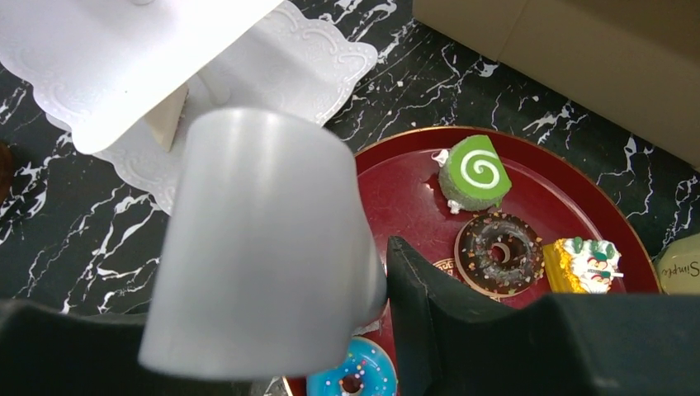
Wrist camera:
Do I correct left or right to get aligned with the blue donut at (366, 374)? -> right
